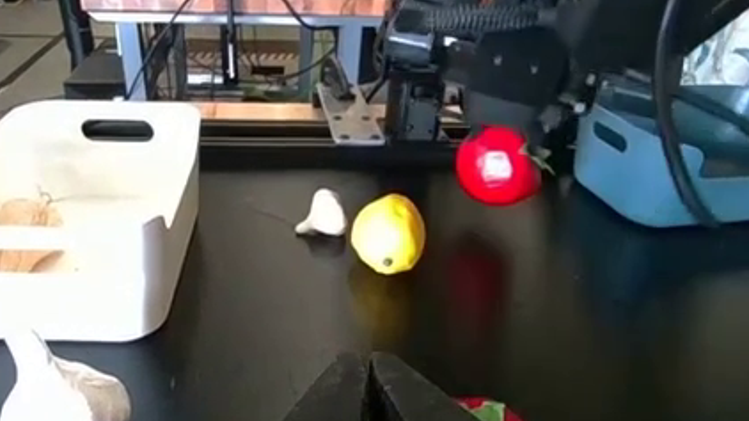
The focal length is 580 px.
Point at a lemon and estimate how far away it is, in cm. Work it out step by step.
Pixel: (387, 235)
Edges: (372, 203), (406, 270)
Span in the image = √((406 − 372)² + (270 − 203)²) = 75 px
Actual span ≈ 5.2 cm
Distance from the camera = focal length × actual span / span in the image = 580 × 5.2 / 75 = 40.2 cm
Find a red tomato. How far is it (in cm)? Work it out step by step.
Pixel: (497, 171)
Edges: (478, 133), (513, 203)
Span in the image = √((513 − 478)² + (203 − 133)²) = 78 px
Actual span ≈ 6.3 cm
Distance from the camera = focal length × actual span / span in the image = 580 × 6.3 / 78 = 46.8 cm
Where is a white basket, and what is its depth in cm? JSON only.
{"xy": [119, 185], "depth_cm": 47.3}
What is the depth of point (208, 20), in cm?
148.4
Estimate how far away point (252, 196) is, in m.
0.50
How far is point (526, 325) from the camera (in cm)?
37.0
